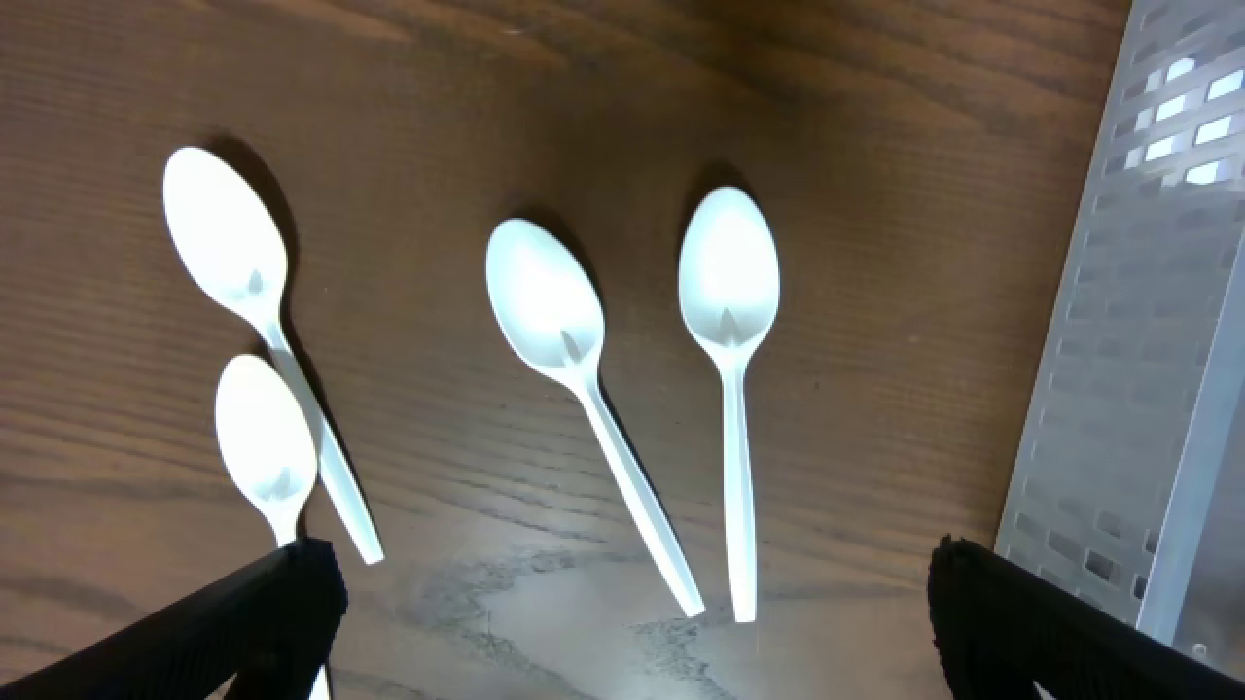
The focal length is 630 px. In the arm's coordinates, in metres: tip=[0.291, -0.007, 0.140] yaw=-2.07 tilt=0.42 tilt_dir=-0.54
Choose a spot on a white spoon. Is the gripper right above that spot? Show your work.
White spoon: pixel (261, 424)
Where the gripper would land: (618, 425)
Gap right in the picture: about -0.134 m
Gap up in the picture: about 0.001 m
Picture right, in the arm's axes = (cos(yaw), sin(yaw)) = (cos(-2.07), sin(-2.07)) = (-0.479, -0.878)
Picture up, in the arm's axes = (-sin(yaw), cos(yaw)) = (0.878, -0.479)
Move = gap right * picture right + gap up * picture up = -0.134 * (-0.479, -0.878) + 0.001 * (0.878, -0.479) = (0.065, 0.117) m
Goal = tip + move = (0.291, -0.007) + (0.065, 0.117) = (0.356, 0.110) m
Length of the move = sqrt(0.065^2 + 0.117^2) = 0.134 m
Lined up (within 0.02 m)? 0.134 >= 0.02, so no
